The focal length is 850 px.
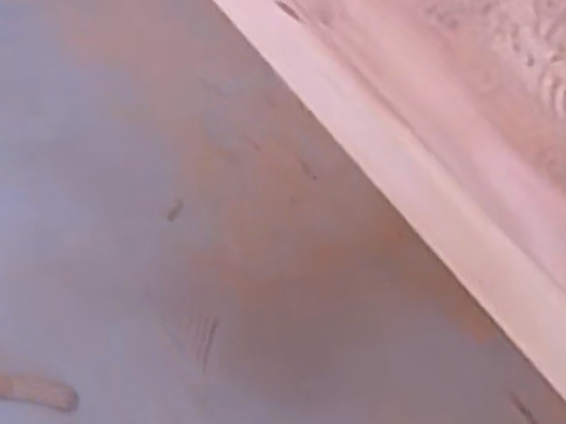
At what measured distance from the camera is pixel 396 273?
24.51 inches

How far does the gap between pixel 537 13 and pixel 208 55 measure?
422 mm

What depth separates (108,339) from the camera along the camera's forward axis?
2.034 ft

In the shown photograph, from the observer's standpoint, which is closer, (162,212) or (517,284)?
(517,284)

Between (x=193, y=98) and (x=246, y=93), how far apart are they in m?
0.04

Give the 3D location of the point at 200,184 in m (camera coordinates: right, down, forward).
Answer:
(-0.066, -0.022, 0.677)

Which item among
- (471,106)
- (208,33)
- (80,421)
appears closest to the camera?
(471,106)

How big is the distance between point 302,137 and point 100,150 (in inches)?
6.56

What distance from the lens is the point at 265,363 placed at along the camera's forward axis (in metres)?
0.61

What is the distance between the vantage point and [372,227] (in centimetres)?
64.1

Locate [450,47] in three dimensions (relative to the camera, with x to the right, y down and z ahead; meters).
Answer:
(0.071, -0.070, 0.368)

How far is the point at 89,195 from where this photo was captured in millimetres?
674

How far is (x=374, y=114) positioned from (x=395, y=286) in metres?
0.25

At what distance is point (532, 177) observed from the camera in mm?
356

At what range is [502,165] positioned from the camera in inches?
14.29

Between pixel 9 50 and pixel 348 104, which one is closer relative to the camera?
pixel 348 104

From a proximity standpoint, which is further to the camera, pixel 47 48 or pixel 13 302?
pixel 47 48

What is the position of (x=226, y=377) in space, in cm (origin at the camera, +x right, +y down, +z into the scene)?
(-4.0, 11.9, 61.0)

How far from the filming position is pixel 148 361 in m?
0.61

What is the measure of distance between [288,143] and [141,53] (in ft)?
0.52

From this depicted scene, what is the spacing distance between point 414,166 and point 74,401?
0.33 metres

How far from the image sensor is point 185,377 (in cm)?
61.0

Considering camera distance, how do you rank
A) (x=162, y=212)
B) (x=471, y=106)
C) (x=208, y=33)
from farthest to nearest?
1. (x=208, y=33)
2. (x=162, y=212)
3. (x=471, y=106)
